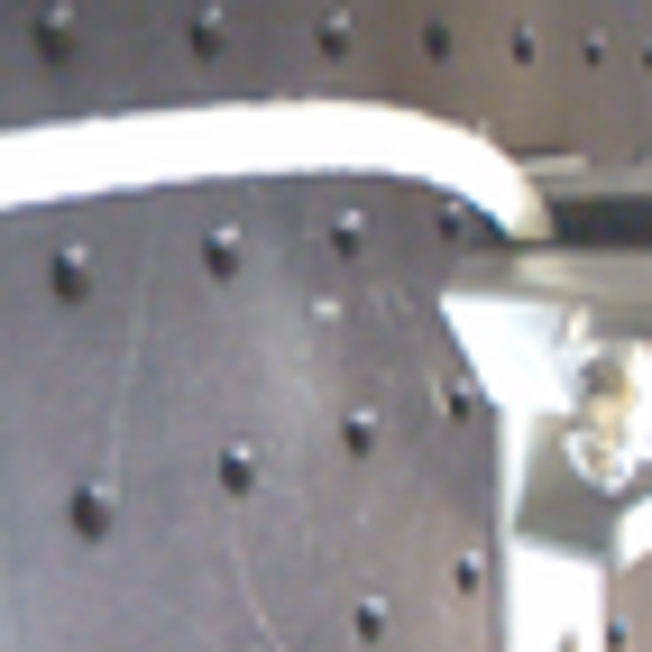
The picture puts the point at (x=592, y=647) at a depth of twenty centimetres.
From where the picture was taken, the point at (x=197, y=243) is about fourteen centimetres away.
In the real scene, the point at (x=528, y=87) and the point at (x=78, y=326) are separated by ten centimetres, point to point.
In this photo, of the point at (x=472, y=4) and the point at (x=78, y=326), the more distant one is the point at (x=472, y=4).
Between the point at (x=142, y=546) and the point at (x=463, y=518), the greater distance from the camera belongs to the point at (x=463, y=518).
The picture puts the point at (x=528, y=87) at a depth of nineteen centimetres.
